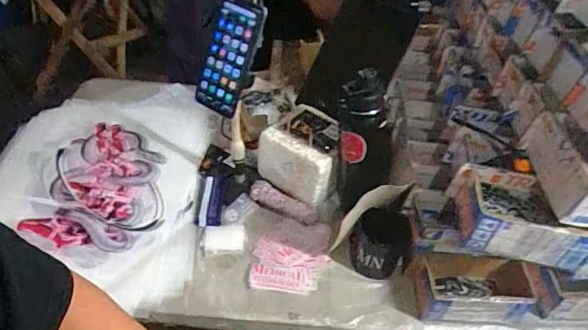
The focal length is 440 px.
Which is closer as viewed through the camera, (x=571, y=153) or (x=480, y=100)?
(x=571, y=153)

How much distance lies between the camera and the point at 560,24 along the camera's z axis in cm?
57.7

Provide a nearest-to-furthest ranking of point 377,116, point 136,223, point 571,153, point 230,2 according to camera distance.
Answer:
point 571,153 → point 230,2 → point 377,116 → point 136,223

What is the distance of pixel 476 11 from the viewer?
2.750 ft

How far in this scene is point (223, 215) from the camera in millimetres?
823

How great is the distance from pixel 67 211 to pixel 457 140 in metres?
0.687

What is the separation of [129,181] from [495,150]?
0.663 meters

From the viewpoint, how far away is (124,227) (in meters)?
0.778

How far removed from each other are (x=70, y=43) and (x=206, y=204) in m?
1.746

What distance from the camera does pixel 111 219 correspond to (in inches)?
30.98

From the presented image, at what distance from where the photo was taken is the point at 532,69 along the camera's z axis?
62.9 cm

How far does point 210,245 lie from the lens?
77.2 centimetres

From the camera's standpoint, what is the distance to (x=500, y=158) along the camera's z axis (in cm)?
67.5

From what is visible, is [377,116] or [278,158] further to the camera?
[278,158]

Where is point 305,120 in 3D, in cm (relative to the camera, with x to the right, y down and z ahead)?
(2.2, -8.8, 85.1)

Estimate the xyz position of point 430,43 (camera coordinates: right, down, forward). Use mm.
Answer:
(313, -278, 1001)

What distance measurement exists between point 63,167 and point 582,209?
0.888 meters

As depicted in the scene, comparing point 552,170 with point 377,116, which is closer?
point 552,170

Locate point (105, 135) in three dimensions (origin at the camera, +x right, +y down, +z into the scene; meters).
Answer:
(-0.408, -0.064, 0.945)

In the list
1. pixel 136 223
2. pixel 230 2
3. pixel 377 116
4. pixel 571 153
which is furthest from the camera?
pixel 136 223

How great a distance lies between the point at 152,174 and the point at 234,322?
355 mm

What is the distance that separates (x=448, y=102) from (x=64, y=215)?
0.731m

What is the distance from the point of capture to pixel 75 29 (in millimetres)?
2144
